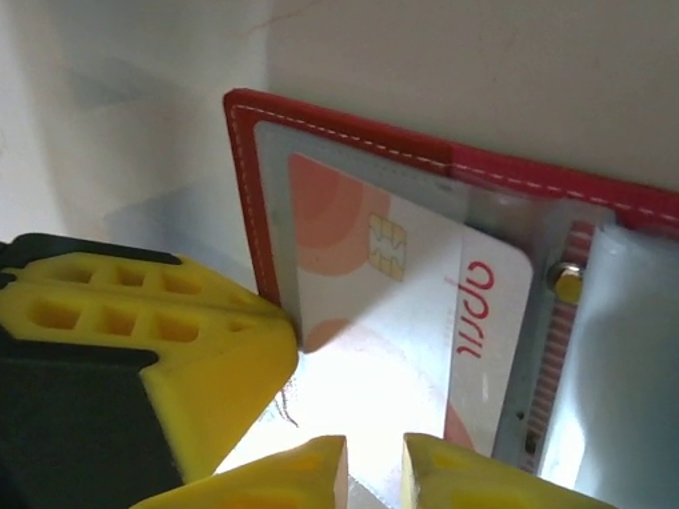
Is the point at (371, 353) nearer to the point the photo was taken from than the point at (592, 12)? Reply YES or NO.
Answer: NO.
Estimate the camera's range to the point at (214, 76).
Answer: 12.7 centimetres.
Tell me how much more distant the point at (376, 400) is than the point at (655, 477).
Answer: 4.7 centimetres.
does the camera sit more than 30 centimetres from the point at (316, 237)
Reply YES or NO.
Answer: NO.
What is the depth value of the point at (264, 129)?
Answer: 10.9 centimetres.
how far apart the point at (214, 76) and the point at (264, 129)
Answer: 2.8 centimetres.
